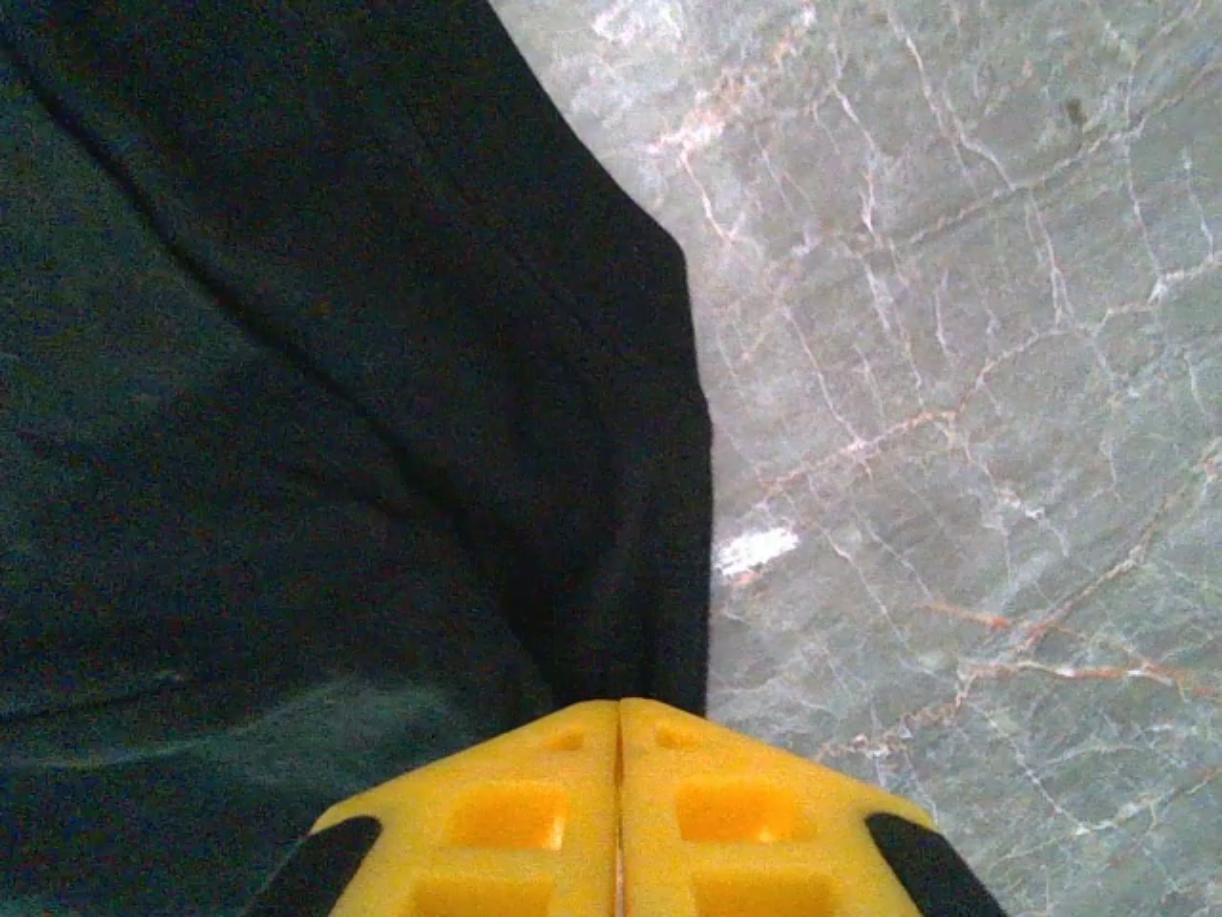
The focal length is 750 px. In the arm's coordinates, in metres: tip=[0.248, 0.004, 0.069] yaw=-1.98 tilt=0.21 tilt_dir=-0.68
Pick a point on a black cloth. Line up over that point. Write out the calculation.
Black cloth: at (354, 415)
Spot straight below the gripper: (606, 582)
Error right in the image ≈ -0.044 m
Error up in the image ≈ 0.031 m
Image right, in the arm's axes = (cos(yaw), sin(yaw)) = (cos(-1.98), sin(-1.98)) = (-0.398, -0.917)
Image up, in the arm's axes = (-sin(yaw), cos(yaw)) = (0.917, -0.398)
Move = error right · image right + error up · image up = -0.044 · (-0.398, -0.917) + 0.031 · (0.917, -0.398) = (0.046, 0.028) m
Target = tip + move = (0.248, 0.004) + (0.046, 0.028) = (0.294, 0.032) m
Length of the move = √(0.046² + 0.028²) = 0.054 m
Already lined up (within 0.02 m)? 0.054 ≥ 0.02, so no
